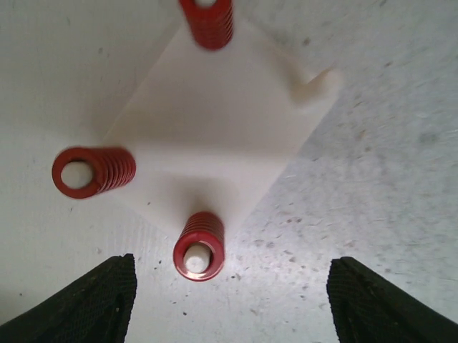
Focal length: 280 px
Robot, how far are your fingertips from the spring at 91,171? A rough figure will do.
approx 0.10 m
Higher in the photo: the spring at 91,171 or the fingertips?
the spring at 91,171
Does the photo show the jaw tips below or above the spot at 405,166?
below
